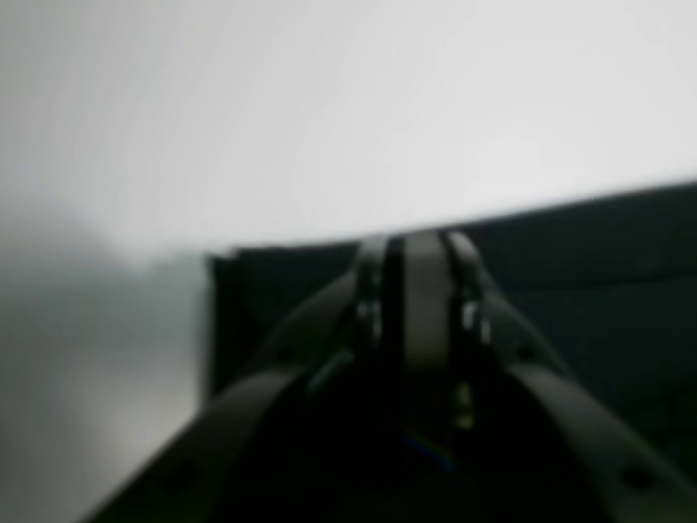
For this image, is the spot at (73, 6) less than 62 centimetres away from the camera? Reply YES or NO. YES
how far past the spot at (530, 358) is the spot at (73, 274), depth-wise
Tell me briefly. I'd say 15.0 centimetres.
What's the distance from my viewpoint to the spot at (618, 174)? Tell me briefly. It's roughly 22.5 centimetres from the lens.
